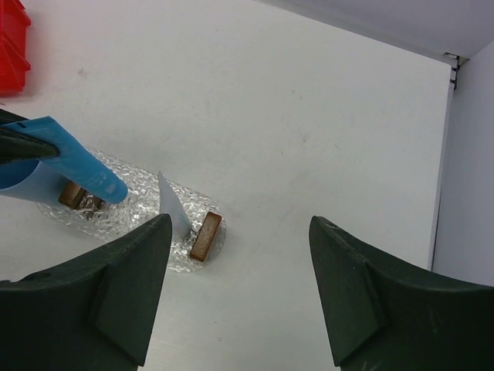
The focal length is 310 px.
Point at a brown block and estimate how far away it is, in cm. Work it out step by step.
Pixel: (206, 235)
Opposite edges: (196, 259), (216, 214)
Apparent span = √((216 - 196)² + (259 - 214)²) = 49 px
Physical span ≈ 5.8 cm
Distance from the camera = focal length · physical span / apparent span = 310 · 5.8 / 49 = 36.7 cm
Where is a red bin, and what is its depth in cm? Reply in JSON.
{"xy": [14, 19], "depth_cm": 47.2}
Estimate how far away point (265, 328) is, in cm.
41.3
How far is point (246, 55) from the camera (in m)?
0.535
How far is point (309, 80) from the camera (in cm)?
53.1
